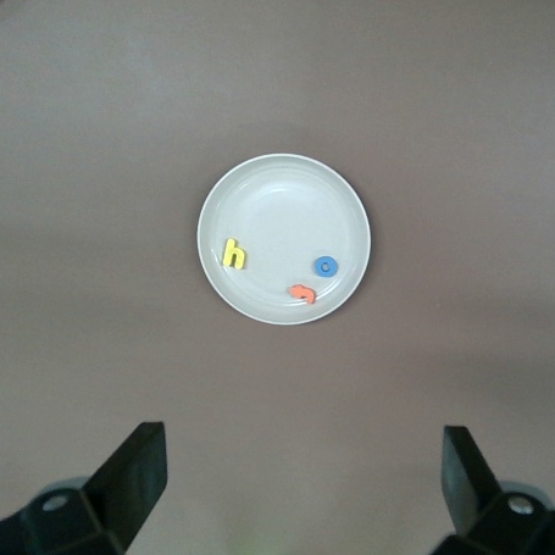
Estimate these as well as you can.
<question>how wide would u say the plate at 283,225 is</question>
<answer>Approximately 19.9 cm.</answer>
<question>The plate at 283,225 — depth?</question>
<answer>Approximately 55.7 cm.</answer>
